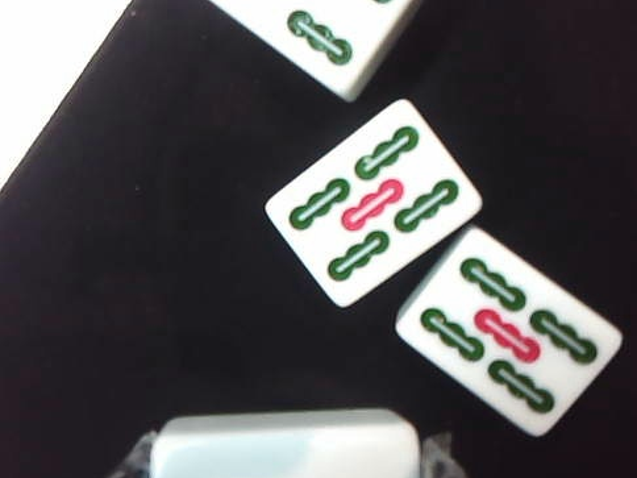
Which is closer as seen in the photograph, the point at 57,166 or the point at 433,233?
the point at 433,233

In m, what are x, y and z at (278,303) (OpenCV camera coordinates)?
(-0.012, 0.019, 0.175)

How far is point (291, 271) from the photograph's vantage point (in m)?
0.17

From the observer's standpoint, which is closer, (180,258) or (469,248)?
(469,248)

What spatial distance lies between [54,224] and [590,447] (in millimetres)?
168

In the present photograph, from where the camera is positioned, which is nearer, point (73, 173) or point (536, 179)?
point (536, 179)

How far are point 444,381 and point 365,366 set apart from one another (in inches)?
0.89

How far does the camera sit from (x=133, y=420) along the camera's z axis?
0.615 ft

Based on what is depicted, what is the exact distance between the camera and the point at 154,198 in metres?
0.18

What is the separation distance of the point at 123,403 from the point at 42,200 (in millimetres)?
66

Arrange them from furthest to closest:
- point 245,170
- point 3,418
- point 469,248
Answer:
point 3,418 → point 245,170 → point 469,248

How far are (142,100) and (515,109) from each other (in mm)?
105

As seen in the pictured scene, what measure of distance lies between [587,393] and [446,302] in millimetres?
52

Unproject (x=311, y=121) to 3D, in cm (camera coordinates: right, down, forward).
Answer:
(-0.2, -3.3, 16.8)

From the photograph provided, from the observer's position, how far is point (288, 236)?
5.88 inches

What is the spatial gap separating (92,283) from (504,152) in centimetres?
12.7

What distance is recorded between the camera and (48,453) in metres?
0.19

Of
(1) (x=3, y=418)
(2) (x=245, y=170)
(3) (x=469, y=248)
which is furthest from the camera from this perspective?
(1) (x=3, y=418)

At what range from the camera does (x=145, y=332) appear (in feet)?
0.60

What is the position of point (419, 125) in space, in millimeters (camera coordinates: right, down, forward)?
(24, -27, 142)

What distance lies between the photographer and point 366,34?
144 millimetres

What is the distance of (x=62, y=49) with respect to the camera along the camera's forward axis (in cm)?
18.1

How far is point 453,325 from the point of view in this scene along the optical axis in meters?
0.14
